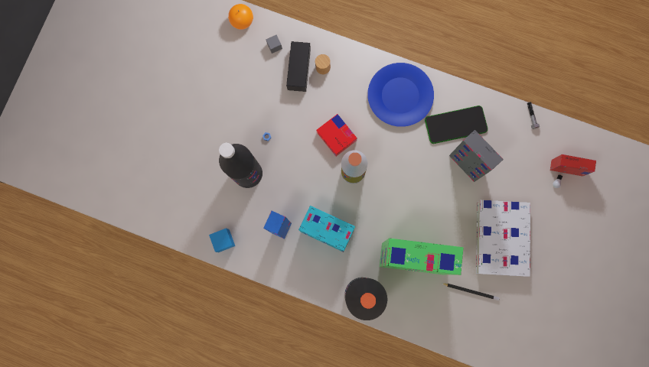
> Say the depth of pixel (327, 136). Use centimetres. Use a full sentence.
The range from the camera to pixel (327, 136) is 153 centimetres.
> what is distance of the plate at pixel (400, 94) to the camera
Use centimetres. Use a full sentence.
The depth of the plate at pixel (400, 94) is 157 centimetres.
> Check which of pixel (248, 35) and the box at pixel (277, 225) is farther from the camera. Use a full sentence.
As for pixel (248, 35) and the box at pixel (277, 225), the farther away is pixel (248, 35).
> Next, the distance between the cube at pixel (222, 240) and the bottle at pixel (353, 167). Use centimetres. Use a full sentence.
Going straight from the cube at pixel (222, 240) to the bottle at pixel (353, 167) covers 38 centimetres.
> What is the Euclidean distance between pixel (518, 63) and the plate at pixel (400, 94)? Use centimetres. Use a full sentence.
The vector from pixel (518, 63) to the plate at pixel (400, 94) has a length of 98 centimetres.
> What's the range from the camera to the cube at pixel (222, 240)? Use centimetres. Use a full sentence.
The distance from the camera to the cube at pixel (222, 240) is 148 centimetres.
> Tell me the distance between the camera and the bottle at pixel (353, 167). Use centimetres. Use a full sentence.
The depth at the bottle at pixel (353, 167) is 139 centimetres.
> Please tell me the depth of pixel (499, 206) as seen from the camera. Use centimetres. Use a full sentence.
Pixel (499, 206) sits 150 centimetres from the camera.
